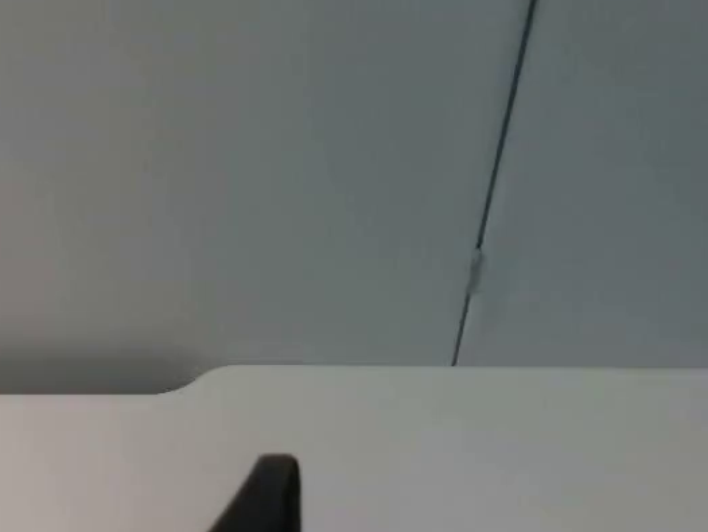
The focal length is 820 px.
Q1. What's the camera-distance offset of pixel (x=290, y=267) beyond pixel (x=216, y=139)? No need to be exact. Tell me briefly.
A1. 8cm behind.

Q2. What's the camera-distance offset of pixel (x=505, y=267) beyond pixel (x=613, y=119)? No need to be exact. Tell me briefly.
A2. 9cm behind.

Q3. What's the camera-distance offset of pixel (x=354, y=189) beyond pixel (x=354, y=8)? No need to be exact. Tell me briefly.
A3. 9cm behind.

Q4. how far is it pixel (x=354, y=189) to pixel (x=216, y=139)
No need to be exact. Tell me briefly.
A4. Just about 10cm.

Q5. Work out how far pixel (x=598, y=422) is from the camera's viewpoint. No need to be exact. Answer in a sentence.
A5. It's about 65cm away.

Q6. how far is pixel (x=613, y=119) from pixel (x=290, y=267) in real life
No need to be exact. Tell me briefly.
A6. Somewhere around 24cm.

